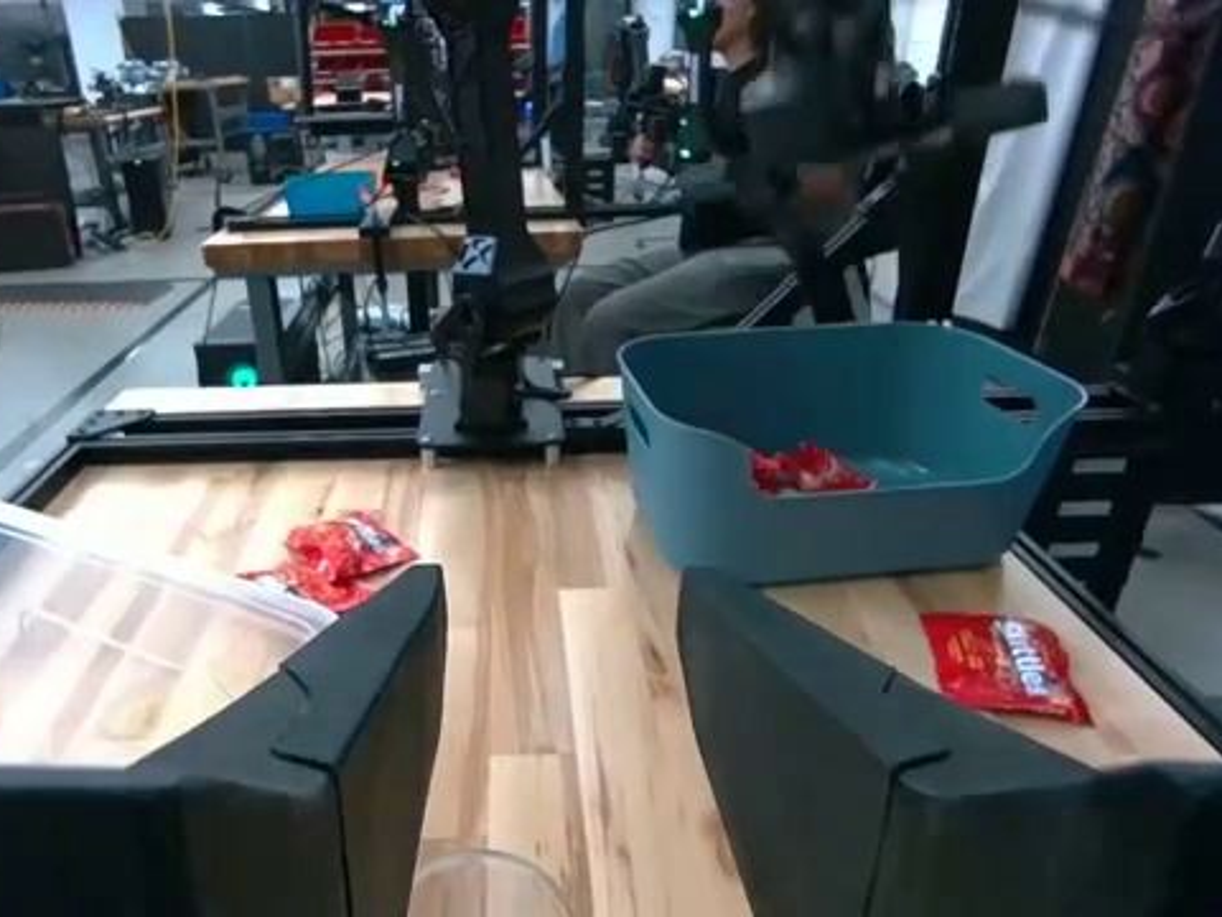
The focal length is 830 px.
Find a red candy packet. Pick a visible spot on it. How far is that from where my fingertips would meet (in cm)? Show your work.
Where the fingertips would meet: at (573, 610), depth ≈ 11.0 cm
Red candy packet: at (347, 546), depth ≈ 58.7 cm
Ahead = object depth − fingertip depth = 58.7 − 11.0 = 47.7 cm
Right of the fingertips ≈ -11.6 cm
Down from the fingertips ≈ 3.8 cm
Straight-line distance = √(ahead² + right² + down²) = √(47.7² + (-11.6)² + 3.8²) = 49.2 cm
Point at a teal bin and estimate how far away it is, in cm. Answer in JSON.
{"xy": [866, 390], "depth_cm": 66.0}
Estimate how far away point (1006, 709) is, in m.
0.430
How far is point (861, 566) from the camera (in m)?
0.531
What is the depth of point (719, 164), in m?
0.478
